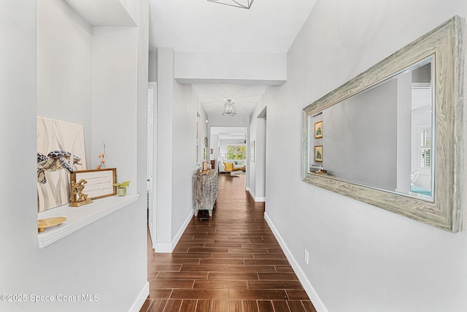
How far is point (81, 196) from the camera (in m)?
1.357
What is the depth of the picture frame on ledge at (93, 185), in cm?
152.6
